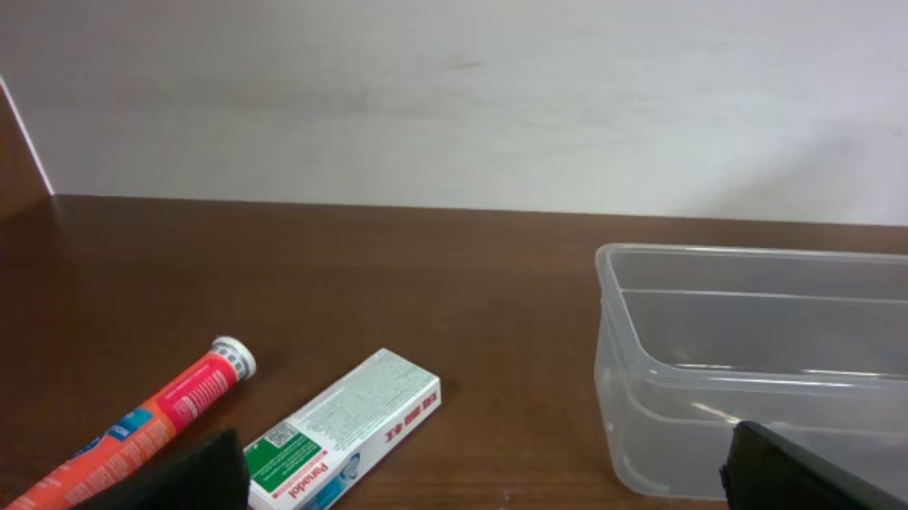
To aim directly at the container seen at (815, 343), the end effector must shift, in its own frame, down.
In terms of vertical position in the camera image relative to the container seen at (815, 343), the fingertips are further down.
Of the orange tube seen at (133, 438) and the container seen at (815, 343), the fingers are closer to the orange tube.
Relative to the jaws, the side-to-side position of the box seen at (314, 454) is 95 millimetres left.
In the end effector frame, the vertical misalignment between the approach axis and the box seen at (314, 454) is 131 millimetres down.
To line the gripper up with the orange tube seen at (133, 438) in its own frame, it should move 200 millimetres left and 131 millimetres down.
